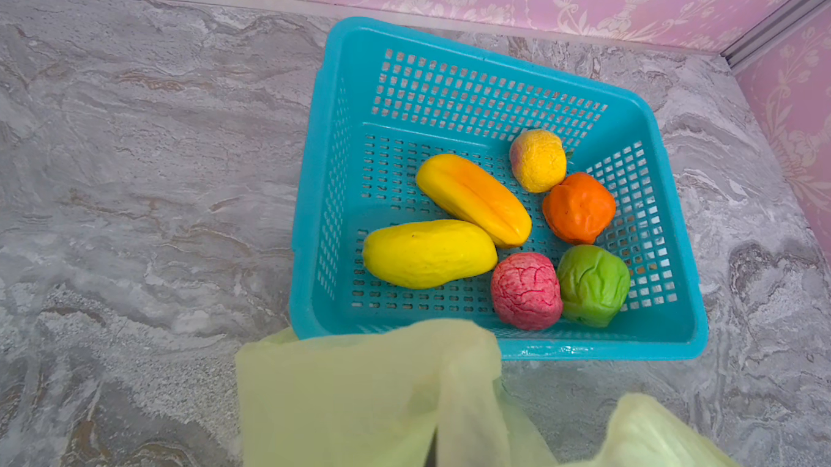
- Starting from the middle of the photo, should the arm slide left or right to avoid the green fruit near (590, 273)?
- Left
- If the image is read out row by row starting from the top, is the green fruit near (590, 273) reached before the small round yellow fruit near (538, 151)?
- No
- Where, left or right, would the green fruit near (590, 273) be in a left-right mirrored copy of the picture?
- Left
